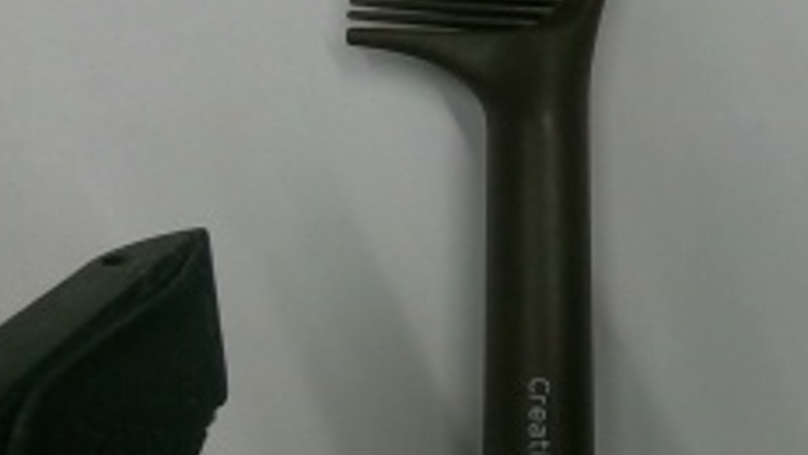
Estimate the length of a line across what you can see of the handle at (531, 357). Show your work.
Actual span ≈ 1.7 cm
Edge pixels: (487, 357), (589, 357)
Span in the image = 589 − 487 = 102 px
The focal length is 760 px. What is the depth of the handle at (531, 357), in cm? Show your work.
Distance from the camera = focal length × actual span / span in the image = 760 × 1.7 / 102 = 12.7 cm
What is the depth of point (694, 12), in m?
0.158
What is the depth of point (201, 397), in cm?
8.3
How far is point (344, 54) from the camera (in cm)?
14.4
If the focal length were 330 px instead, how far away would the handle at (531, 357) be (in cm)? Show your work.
Distance from the camera = focal length × actual span / span in the image = 330 × 1.7 / 102 = 5.5 cm
